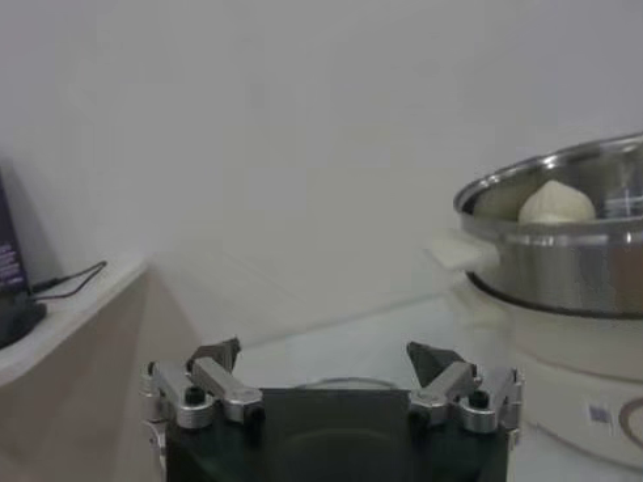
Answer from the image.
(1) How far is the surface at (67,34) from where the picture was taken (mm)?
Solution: 650 mm
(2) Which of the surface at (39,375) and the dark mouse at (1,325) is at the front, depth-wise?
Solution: The dark mouse at (1,325)
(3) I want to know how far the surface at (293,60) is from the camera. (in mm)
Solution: 654 mm
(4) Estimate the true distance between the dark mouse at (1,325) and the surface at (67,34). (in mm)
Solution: 449 mm
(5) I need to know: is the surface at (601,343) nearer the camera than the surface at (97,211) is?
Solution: Yes
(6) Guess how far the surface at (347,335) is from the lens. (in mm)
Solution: 704 mm
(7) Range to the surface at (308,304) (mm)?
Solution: 754 mm
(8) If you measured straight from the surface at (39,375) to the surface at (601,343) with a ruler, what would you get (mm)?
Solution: 904 mm
